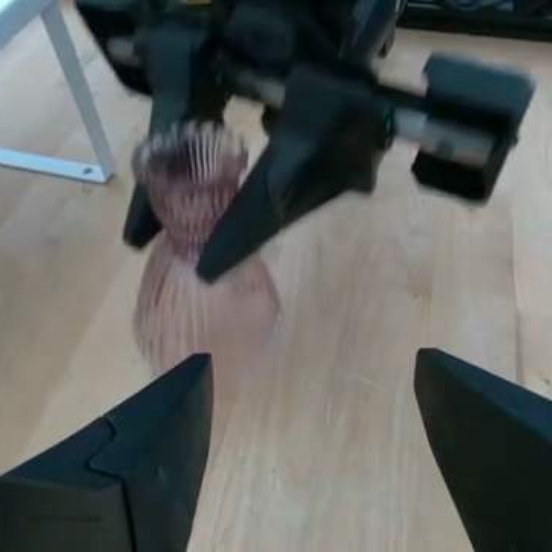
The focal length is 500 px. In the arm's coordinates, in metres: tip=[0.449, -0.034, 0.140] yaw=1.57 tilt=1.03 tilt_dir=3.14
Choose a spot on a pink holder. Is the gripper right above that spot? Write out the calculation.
Pink holder: pixel (203, 315)
Where the gripper would land: (286, 525)
Offset right in the image ~ -0.032 m
Offset up in the image ~ 0.048 m
Image right, in the arm's axes = (cos(yaw), sin(yaw)) = (cos(1.57), sin(1.57)) = (0.001, 1.000)
Image up, in the arm's axes = (-sin(yaw), cos(yaw)) = (-1.000, 0.001)
Move = offset right * image right + offset up * image up = -0.032 * (0.001, 1.000) + 0.048 * (-1.000, 0.001) = (-0.048, -0.032) m
Target = tip + move = (0.449, -0.034) + (-0.048, -0.032) = (0.401, -0.066) m
Distance to move = sqrt((-0.048)**2 + (-0.032)**2) = 0.058 m
Lined up (within 0.02 m)? 0.058 >= 0.02, so no
